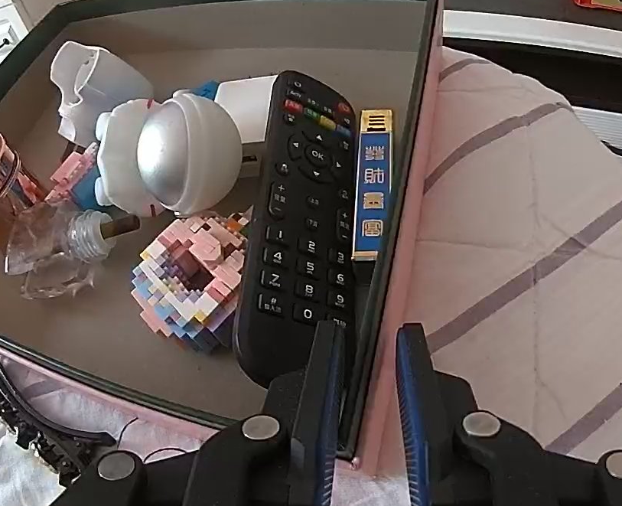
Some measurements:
For point (80, 168) and point (446, 298), which is farther from the camera?
[a] point (80, 168)
[b] point (446, 298)
Answer:
a
Could you figure out which of point (519, 401) and point (141, 471) is farther away?
[a] point (519, 401)
[b] point (141, 471)
Answer:
a
How far is point (87, 421) located from point (141, 471)?
[a] 5.1 inches
[b] 2.1 inches
[c] 1.3 inches
[d] 3.3 inches
Answer:
a
